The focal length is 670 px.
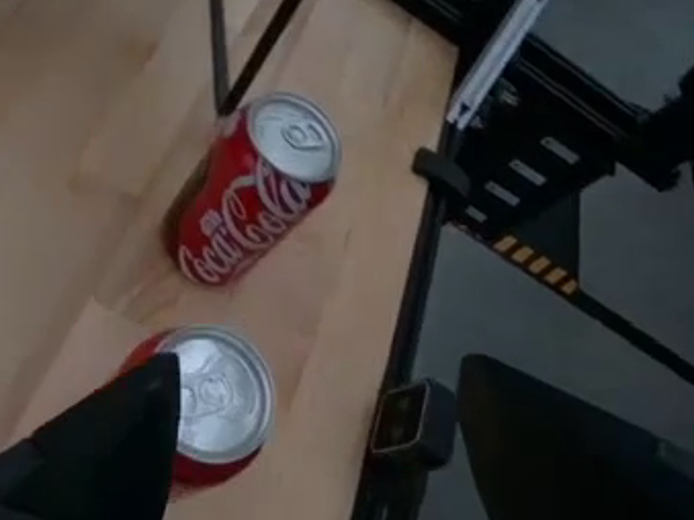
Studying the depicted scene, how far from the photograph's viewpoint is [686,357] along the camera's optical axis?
2.271 metres

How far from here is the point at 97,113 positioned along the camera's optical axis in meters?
0.422

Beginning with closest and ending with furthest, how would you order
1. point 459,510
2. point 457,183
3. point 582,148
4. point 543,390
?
point 543,390, point 457,183, point 582,148, point 459,510

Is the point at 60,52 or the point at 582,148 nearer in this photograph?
the point at 60,52

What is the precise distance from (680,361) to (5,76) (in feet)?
7.452

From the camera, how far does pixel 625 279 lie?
2282 mm

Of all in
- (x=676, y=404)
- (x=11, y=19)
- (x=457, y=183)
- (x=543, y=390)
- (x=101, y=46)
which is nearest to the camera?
(x=543, y=390)

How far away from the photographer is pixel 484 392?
0.320 ft

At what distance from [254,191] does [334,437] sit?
0.173 meters

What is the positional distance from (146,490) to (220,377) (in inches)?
6.83

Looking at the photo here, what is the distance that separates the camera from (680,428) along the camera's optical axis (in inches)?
81.55

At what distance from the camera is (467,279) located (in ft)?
6.087

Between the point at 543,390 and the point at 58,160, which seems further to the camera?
the point at 58,160

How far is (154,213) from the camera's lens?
0.413 meters

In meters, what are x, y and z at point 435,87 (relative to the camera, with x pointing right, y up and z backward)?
(0.080, 0.161, -0.638)

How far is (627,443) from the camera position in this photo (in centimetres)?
7.7

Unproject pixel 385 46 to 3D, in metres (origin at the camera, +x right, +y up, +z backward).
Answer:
(0.034, 0.198, -0.628)

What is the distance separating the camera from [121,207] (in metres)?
0.402

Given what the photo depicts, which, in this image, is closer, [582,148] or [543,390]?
[543,390]

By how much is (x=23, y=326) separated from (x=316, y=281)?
19.6cm

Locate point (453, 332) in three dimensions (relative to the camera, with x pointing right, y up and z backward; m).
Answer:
(0.264, -0.186, -1.734)

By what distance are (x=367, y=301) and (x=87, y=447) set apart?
1.353 ft

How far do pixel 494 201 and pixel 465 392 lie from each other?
0.738m
